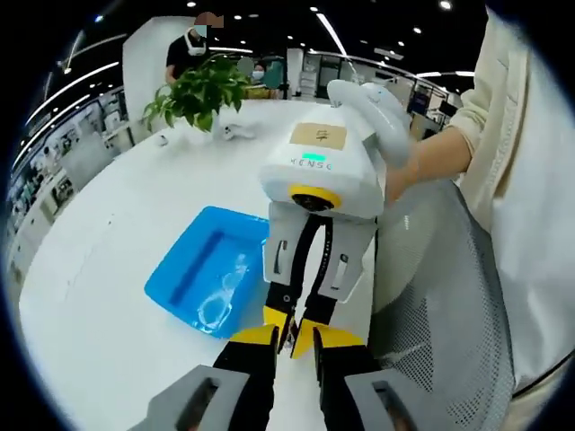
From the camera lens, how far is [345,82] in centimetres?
7.2

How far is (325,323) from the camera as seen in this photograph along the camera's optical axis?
13.4 centimetres

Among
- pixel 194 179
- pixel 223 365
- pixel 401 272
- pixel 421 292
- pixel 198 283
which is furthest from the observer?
pixel 194 179

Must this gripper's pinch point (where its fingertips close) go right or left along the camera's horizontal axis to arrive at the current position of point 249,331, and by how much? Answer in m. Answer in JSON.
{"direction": "left", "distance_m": 0.030}

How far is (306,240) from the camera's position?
0.147m

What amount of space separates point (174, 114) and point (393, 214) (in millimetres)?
671

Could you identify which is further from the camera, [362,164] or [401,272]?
[401,272]

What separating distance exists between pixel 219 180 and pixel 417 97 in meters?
5.184

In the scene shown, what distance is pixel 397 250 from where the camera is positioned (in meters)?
0.289

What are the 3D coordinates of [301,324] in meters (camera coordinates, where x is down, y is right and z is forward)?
(0.071, 0.003, 0.137)

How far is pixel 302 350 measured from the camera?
137 millimetres

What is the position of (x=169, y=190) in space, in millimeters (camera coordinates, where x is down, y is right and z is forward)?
(-107, -317, 382)

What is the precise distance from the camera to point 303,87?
13.418ft

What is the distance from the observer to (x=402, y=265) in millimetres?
268

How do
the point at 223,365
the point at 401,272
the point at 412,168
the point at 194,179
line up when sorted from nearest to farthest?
the point at 223,365 < the point at 412,168 < the point at 401,272 < the point at 194,179

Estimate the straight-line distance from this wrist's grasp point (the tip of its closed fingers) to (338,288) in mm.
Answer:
37

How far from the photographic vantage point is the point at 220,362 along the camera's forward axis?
64 mm

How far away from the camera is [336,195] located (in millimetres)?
83

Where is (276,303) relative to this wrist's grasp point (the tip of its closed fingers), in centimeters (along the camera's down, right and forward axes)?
(-0.3, -2.0, 2.7)

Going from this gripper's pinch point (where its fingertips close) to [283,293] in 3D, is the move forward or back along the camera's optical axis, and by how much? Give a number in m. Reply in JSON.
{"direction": "forward", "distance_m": 0.027}

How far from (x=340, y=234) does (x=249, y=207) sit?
257 millimetres

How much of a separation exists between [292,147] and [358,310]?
0.740ft

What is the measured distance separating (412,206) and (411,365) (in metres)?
0.259

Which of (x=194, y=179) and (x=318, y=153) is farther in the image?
(x=194, y=179)

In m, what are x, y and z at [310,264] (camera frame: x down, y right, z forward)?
(0.045, 0.019, 0.280)

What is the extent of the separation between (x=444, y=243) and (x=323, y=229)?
202 mm

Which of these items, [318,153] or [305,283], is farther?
[305,283]
